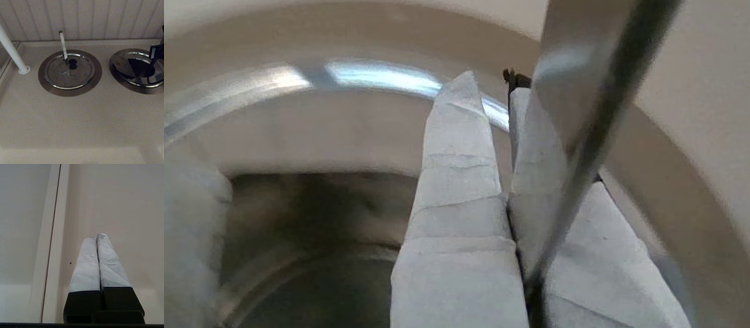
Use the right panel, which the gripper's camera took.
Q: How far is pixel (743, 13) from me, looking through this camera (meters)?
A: Depth: 0.279 m.
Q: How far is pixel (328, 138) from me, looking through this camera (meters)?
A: Depth: 0.222 m.
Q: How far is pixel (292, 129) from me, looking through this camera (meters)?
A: Depth: 0.221 m.
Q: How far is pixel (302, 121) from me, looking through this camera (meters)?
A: Depth: 0.223 m.
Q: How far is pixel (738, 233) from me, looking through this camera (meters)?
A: Depth: 0.234 m.
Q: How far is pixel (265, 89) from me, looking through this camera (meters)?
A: Depth: 0.223 m.
